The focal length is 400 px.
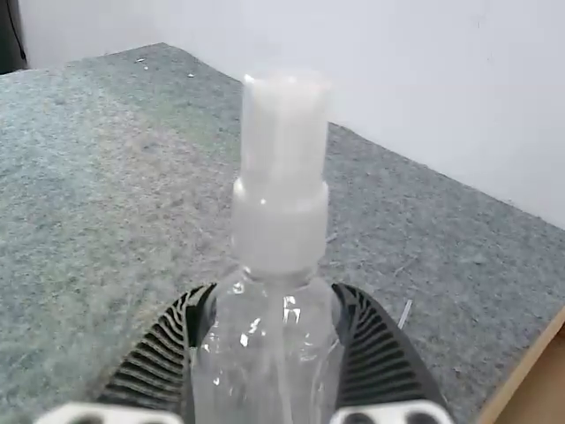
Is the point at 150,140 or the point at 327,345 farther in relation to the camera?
the point at 150,140

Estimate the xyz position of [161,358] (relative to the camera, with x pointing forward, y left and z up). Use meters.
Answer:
(0.090, 0.029, -0.033)

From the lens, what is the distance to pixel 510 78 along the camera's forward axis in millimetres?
396

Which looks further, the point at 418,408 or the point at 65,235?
the point at 65,235

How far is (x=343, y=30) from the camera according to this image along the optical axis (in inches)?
18.51

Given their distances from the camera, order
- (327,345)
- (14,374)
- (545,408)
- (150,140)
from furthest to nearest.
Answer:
(150,140) → (545,408) → (14,374) → (327,345)

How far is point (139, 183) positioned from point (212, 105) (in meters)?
0.16

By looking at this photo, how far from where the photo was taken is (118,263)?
0.908 feet

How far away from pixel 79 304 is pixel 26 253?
6.2 centimetres

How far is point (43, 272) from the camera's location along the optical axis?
26.6cm

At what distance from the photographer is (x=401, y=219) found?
393 mm

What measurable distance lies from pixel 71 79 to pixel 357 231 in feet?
1.28

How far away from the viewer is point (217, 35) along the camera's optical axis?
576 millimetres

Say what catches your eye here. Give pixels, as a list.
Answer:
- clear bottle [265,353]

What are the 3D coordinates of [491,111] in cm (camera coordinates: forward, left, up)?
(42.2, -21.2, 10.6)

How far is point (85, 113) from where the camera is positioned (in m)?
0.42

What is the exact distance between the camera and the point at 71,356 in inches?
8.96

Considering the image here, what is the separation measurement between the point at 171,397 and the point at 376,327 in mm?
51
